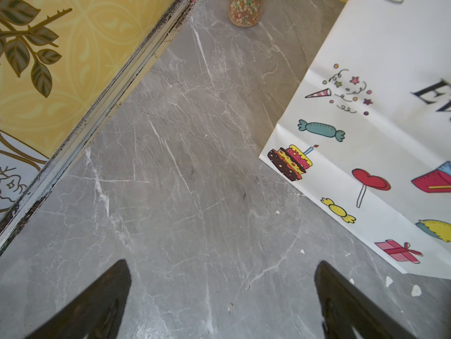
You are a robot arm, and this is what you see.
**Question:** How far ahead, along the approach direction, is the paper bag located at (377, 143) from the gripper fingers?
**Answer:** Approx. 2.6 inches.

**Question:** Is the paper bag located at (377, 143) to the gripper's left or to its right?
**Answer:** Right.

